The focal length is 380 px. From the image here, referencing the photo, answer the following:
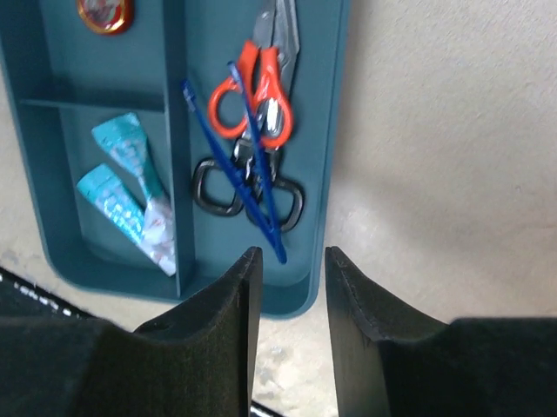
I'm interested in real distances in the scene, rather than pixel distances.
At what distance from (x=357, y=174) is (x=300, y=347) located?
0.414 ft

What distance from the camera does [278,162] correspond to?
0.646 feet

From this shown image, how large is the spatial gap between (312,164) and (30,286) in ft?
0.714

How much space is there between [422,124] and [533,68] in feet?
0.174

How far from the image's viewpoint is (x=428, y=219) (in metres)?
0.201

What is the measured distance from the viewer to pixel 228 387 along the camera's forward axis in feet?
0.239

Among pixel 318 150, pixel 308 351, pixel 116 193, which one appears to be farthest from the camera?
pixel 308 351

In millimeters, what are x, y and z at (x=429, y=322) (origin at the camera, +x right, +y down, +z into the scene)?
(31, 23, 75)

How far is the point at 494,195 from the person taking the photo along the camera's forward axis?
19.0cm

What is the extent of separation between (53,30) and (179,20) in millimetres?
70

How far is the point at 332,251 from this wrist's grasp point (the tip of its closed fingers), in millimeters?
19

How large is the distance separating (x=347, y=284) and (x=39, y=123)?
18.4 centimetres

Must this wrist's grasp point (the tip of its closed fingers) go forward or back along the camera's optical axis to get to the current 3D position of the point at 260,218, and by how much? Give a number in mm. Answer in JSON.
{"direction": "forward", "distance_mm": 55}

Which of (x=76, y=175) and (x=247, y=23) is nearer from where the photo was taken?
(x=247, y=23)

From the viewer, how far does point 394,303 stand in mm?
87

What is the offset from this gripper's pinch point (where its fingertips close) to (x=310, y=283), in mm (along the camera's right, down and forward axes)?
(11, 23, 52)

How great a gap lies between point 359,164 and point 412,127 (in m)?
0.032

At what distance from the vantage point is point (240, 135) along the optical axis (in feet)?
0.643

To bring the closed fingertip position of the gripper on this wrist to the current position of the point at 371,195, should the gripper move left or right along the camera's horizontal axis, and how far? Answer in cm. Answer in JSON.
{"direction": "right", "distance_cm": 4.4}

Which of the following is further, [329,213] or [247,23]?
[329,213]

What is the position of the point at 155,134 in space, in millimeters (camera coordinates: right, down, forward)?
(-66, -40, 208)

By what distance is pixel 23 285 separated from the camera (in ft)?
0.887

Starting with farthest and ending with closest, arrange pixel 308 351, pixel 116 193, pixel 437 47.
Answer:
1. pixel 308 351
2. pixel 116 193
3. pixel 437 47

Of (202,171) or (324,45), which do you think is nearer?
(324,45)

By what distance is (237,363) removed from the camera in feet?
0.273

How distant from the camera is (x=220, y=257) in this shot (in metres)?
0.232

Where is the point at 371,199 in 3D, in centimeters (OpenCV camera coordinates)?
(5.0, -0.5, 20.3)
